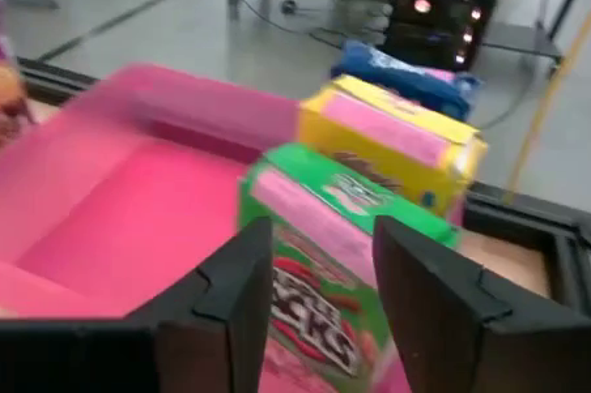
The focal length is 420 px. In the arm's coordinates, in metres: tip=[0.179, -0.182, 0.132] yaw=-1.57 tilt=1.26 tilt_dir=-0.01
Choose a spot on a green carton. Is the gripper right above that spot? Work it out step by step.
Green carton: pixel (324, 276)
Going straight down, the gripper lands: below the image
Error right in the image ≈ 0.007 m
Error up in the image ≈ 0.018 m
Image right, in the arm's axes = (cos(yaw), sin(yaw)) = (cos(-1.57), sin(-1.57)) = (0.001, -1.000)
Image up, in the arm's axes = (-sin(yaw), cos(yaw)) = (1.000, 0.001)
Move = error right * image right + error up * image up = 0.007 * (0.001, -1.000) + 0.018 * (1.000, 0.001) = (0.018, -0.007) m
Goal = tip + move = (0.179, -0.182) + (0.018, -0.007) = (0.197, -0.189) m
Distance to move = sqrt(0.018^2 + (-0.007)^2) = 0.019 m
Lined up (within 0.02 m)? 0.019 < 0.02, so yes
